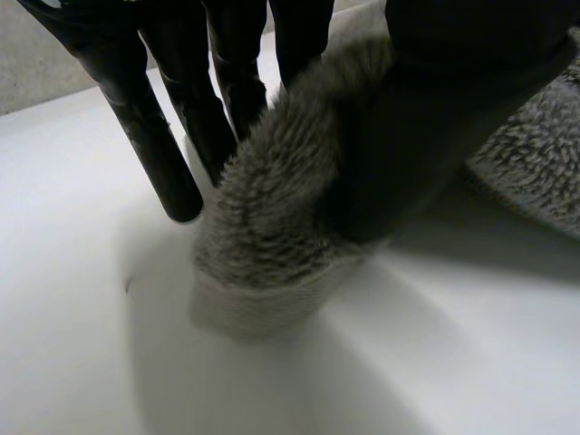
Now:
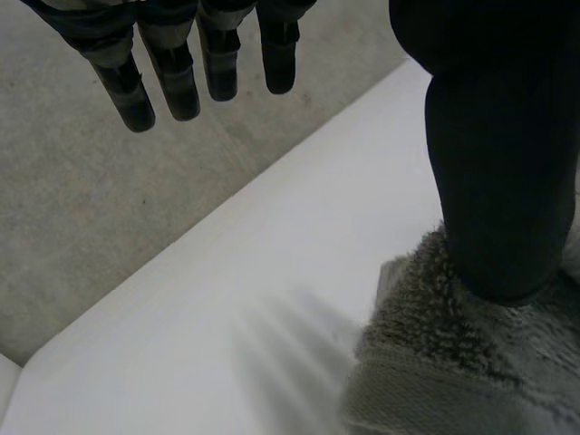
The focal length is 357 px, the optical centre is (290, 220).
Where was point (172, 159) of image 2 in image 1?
out of view
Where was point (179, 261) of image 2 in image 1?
[8, 135]
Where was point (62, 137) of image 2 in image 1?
out of view
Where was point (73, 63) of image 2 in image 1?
out of view
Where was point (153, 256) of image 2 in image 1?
out of view
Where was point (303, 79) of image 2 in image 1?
out of view
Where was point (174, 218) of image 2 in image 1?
[25, 78]
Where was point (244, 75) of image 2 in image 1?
out of view
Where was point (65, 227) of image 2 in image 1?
out of view
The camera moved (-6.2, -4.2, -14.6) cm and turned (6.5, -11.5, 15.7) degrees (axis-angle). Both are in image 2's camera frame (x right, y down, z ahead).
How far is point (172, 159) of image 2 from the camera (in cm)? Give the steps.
In image 1: out of view, so can't triangulate
Depth ≈ 70.7 cm
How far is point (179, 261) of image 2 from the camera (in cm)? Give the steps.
In image 1: (8, 135)
Lens distortion: small
Without the rotation = (8, 135) rotated by (-6.5, 11.5, -15.7) degrees = (105, 244)
Shift in x = 105 - 179 = -74 px
Pixels from centre = 105 - 290 = -185 px
Depth = (focal length · move right - pixels from centre · move ahead) / shift = (357 · (-6.2) - (-185) · (-14.6)) / (-74) = (-2213.4 - 2701) / (-74) = -4914.4 / (-74) = 66.4 cm
